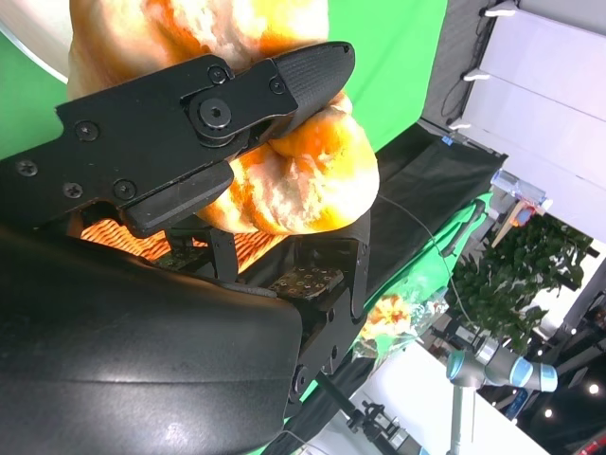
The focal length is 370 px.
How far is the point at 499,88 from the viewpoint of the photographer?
7.452 feet

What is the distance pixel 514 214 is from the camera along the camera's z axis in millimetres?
2790

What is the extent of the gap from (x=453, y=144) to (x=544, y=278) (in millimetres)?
3681

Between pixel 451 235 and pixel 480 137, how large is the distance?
6.038 ft

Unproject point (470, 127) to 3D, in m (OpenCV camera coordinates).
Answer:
(1.155, -0.702, 2.590)

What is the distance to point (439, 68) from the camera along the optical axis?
205.1 centimetres

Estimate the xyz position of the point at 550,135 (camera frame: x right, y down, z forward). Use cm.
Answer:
(145.6, -54.8, 217.7)

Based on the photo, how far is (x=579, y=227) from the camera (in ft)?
7.710

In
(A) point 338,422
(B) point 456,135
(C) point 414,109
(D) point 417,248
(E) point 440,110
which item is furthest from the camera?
(E) point 440,110

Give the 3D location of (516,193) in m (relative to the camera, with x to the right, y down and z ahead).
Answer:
(0.630, -0.099, 1.099)

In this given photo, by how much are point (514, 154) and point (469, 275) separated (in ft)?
6.624

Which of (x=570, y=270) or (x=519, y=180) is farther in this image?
(x=570, y=270)

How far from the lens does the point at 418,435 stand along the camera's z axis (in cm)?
160.6

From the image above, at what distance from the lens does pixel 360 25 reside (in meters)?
0.453

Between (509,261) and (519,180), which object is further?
(509,261)

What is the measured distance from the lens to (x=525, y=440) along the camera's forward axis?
1576 mm

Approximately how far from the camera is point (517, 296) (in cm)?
399.7

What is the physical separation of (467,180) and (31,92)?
1040mm

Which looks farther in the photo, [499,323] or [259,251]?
[499,323]

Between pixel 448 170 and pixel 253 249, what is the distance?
841 millimetres

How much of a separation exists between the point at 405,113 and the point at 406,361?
1475 mm

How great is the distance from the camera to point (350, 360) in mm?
1015

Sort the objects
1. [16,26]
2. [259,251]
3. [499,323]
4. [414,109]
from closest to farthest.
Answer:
[16,26] → [259,251] → [414,109] → [499,323]
